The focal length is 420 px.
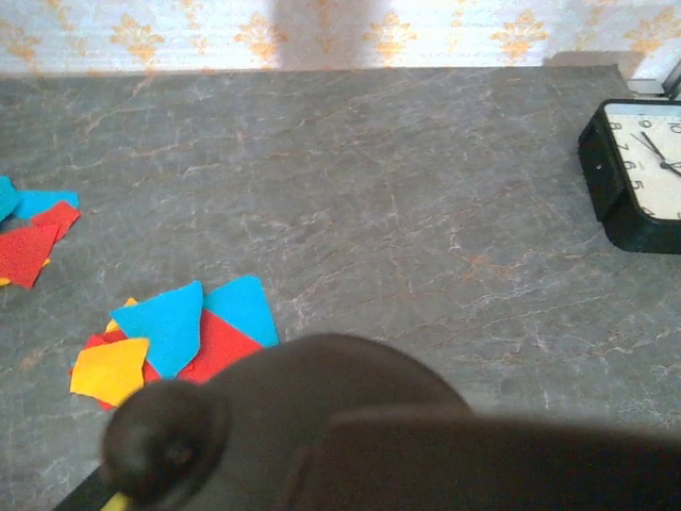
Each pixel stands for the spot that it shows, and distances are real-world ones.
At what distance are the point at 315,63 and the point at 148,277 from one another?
30.7cm

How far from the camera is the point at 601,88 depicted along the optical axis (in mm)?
458

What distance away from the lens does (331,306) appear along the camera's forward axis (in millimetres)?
333

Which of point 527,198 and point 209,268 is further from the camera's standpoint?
point 527,198

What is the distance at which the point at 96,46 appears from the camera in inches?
18.60

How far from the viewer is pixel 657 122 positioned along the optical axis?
15.01 inches

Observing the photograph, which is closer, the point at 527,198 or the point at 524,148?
the point at 527,198

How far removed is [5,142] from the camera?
0.44 meters

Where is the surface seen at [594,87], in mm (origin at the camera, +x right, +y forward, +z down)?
(278, 460, -183)

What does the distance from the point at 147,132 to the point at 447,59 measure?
0.34 m

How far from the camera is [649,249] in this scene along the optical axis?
0.35 meters

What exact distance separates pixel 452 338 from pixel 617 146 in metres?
0.22

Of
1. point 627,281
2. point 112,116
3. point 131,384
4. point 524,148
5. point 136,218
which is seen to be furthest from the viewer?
point 112,116

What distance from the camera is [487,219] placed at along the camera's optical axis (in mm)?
371

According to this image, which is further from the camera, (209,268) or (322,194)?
(322,194)

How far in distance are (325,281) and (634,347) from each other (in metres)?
0.24

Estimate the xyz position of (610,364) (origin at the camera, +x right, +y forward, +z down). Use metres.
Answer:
(0.195, 0.303, 0.083)

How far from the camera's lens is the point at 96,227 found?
37.8 centimetres

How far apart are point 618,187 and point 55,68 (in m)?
0.62

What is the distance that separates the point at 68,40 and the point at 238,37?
0.643 feet

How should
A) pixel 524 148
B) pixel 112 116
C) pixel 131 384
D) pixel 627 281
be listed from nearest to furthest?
pixel 131 384, pixel 627 281, pixel 524 148, pixel 112 116

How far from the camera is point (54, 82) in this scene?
0.49m

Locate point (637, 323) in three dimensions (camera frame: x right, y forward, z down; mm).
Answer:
(227, 319, 55)
